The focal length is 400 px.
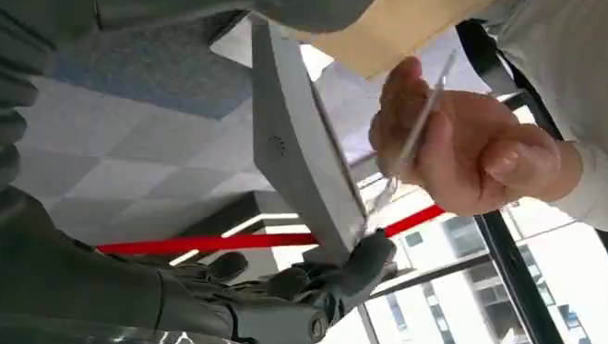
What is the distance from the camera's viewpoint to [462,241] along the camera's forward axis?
364.6 centimetres

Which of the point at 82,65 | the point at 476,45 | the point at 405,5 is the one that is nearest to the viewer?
the point at 405,5

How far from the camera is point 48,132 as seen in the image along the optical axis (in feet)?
5.529

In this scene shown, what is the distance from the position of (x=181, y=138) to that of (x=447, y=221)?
2613 millimetres

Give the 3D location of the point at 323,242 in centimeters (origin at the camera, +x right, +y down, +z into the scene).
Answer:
(6.0, 22.2, 125.4)

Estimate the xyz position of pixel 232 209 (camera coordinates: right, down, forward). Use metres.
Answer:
(-0.639, 0.342, 3.551)

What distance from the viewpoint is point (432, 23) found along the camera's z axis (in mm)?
534

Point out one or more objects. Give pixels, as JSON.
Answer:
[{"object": "card", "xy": [421, 123]}]

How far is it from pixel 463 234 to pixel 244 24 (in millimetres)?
2946

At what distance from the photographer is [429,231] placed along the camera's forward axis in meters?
3.783

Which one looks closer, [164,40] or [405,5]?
[405,5]

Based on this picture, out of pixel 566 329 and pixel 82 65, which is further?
pixel 566 329

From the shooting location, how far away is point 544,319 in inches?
122.69

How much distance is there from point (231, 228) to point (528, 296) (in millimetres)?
2512

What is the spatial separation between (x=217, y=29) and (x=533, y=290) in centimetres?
311.1

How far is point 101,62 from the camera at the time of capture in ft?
4.762

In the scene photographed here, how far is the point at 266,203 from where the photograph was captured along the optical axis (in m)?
3.582

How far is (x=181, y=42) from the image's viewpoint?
1.524m
